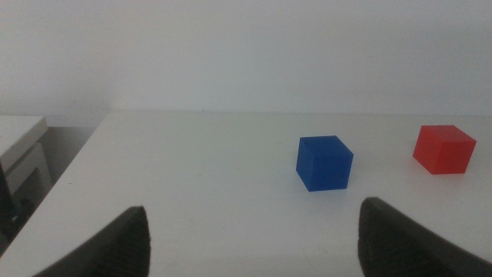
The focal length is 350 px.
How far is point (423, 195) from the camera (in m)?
0.449
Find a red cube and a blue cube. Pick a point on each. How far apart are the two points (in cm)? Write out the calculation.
Red cube: pixel (444, 145), depth ≈ 47.2 cm
Blue cube: pixel (325, 157), depth ≈ 41.9 cm
Difference in the image plane ≈ 17.3 cm
Depth difference = 47.2 - 41.9 = 5.3 cm
Total distance = sqrt(difference in the image plane^2 + depth difference^2) = sqrt(17.3^2 + 5.3^2) = 18.1 cm
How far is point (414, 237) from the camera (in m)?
0.088
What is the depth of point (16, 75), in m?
0.624
